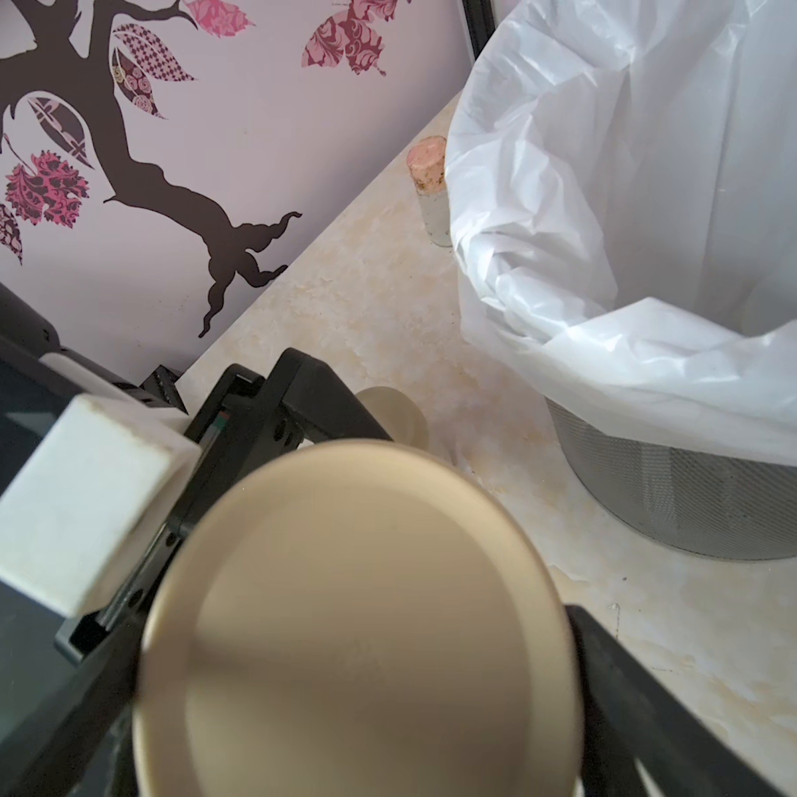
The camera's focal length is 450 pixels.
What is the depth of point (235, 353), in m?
0.671
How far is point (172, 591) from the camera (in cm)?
8.4
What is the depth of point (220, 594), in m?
0.084
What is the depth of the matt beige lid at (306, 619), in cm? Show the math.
Real size ≈ 7.6 cm
Opposite edges: (149, 619), (565, 619)
Size in pixels = 565 − 149 = 416 px
Distance = focal length × real size ÷ size in pixels = 450 × 7.6 ÷ 416 = 8.2 cm
